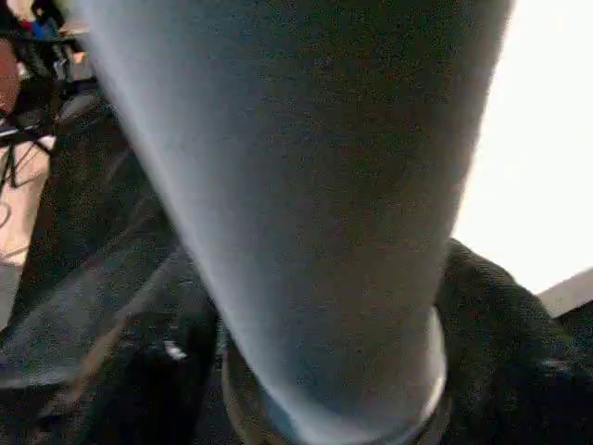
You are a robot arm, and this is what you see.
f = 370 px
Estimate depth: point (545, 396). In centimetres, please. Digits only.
5.8
